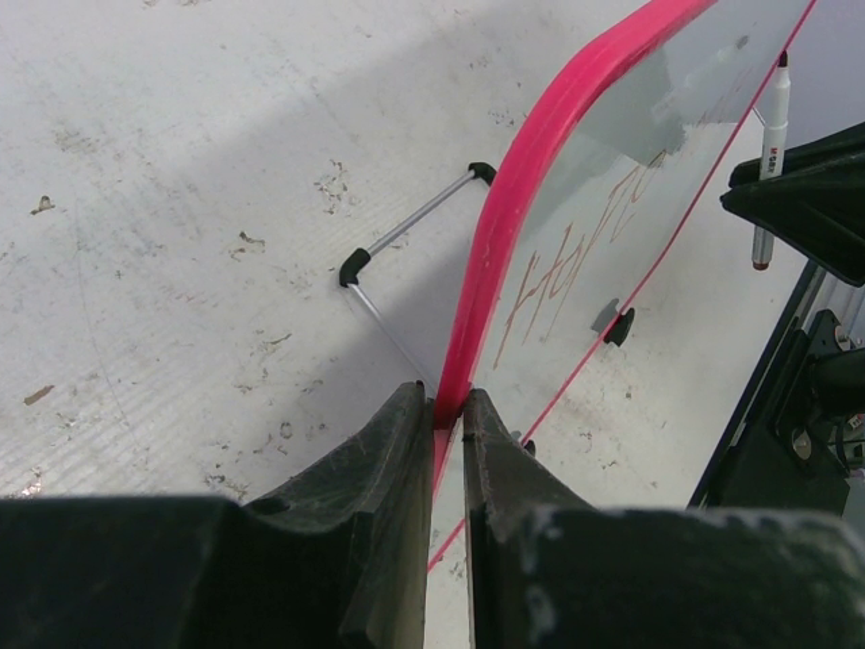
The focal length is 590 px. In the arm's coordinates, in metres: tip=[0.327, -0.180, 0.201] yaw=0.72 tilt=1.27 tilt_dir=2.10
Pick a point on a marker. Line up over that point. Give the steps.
Marker: at (769, 156)
Going straight down, the gripper lands at: (266, 464)
Offset right in the picture ≈ 0.189 m
Offset up in the picture ≈ 0.148 m
Picture right, in the arm's axes = (cos(yaw), sin(yaw)) = (cos(0.72), sin(0.72)) = (0.752, 0.659)
Picture up, in the arm's axes = (-sin(yaw), cos(yaw)) = (-0.659, 0.752)
Move = offset right × picture right + offset up × picture up = 0.189 × (0.752, 0.659) + 0.148 × (-0.659, 0.752) = (0.045, 0.236) m
Goal = tip + move = (0.327, -0.180) + (0.045, 0.236) = (0.372, 0.056) m
Distance to move = √(0.045² + 0.236²) = 0.240 m
Already lined up (within 0.02 m)? 0.240 ≥ 0.02, so no
